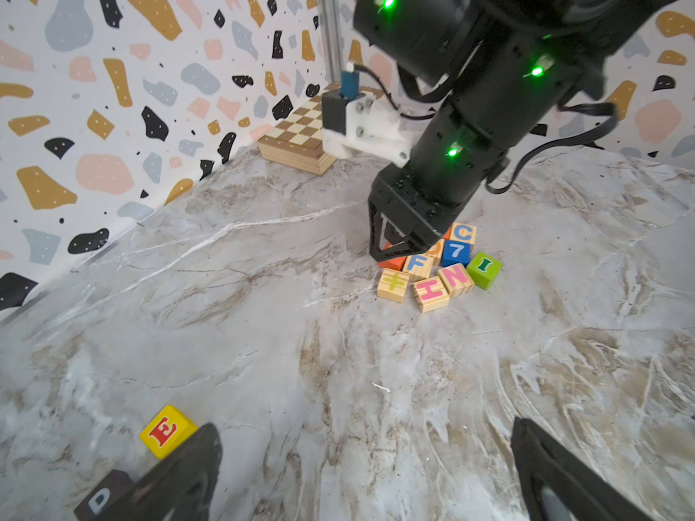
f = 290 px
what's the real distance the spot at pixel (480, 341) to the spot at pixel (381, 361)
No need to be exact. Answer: 100 mm
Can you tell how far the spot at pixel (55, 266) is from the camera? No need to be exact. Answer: 408 mm
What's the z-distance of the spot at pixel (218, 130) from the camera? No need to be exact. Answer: 528 mm
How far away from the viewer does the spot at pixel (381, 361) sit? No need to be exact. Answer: 279 mm
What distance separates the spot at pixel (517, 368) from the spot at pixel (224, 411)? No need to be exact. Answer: 271 mm
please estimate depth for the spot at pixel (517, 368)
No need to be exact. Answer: 260 mm
